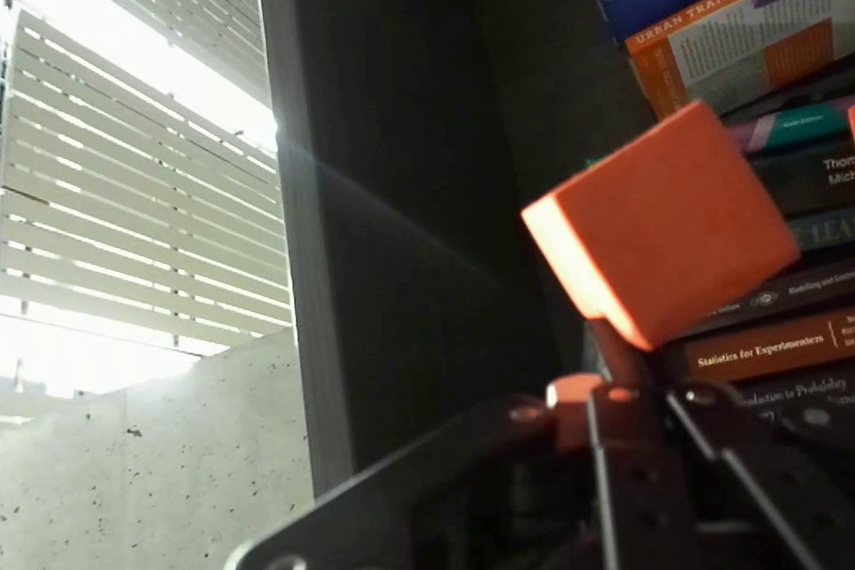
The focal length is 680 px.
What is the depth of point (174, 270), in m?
3.87
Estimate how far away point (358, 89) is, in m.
0.43
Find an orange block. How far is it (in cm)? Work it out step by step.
Position in the image: (662, 235)
Opposite edges: (569, 293), (754, 175)
Span in pixels = √((754 - 569)² + (293 - 175)²) = 219 px
Real span ≈ 5.0 cm
Distance from the camera = focal length · real span / span in pixels = 680 · 5.0 / 219 = 15.5 cm
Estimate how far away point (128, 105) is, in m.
3.90
